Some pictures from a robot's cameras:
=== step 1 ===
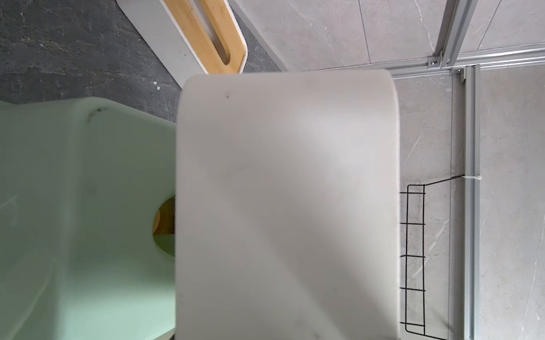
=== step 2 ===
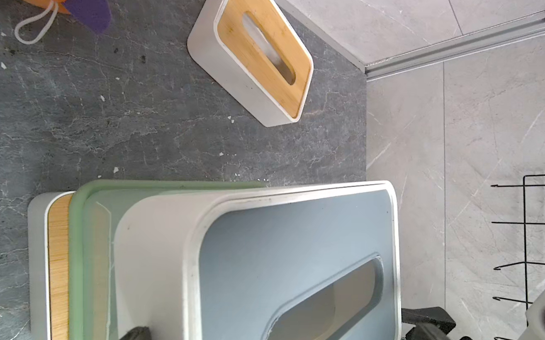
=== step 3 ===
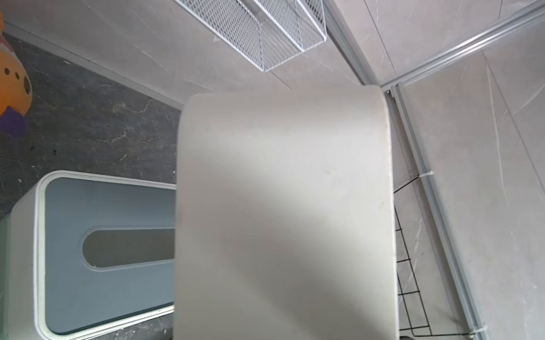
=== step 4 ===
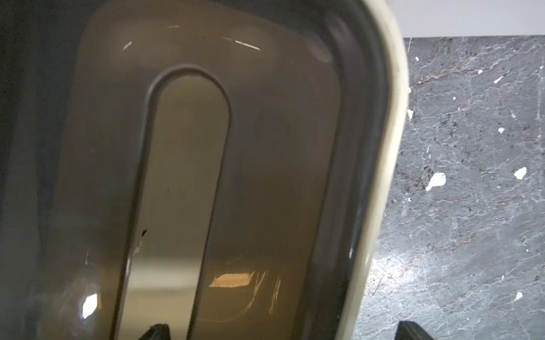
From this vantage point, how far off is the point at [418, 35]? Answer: around 144mm
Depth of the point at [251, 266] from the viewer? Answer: around 144mm
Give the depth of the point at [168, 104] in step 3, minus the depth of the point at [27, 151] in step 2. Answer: 451mm
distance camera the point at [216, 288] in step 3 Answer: around 72mm
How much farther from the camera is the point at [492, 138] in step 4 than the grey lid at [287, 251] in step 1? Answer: 82mm
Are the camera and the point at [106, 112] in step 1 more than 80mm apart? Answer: yes
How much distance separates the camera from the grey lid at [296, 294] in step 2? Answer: around 122mm
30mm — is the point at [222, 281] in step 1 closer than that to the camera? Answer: no
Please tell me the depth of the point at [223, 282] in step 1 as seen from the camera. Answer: around 72mm
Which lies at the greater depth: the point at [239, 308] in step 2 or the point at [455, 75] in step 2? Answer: the point at [455, 75] in step 2
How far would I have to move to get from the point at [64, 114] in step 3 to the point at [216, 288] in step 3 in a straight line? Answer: around 557mm
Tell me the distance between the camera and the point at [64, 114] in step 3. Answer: around 497mm
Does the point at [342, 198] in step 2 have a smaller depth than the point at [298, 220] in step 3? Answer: no
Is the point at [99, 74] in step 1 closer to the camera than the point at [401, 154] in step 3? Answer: yes
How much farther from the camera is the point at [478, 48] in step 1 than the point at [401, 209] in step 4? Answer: 518mm
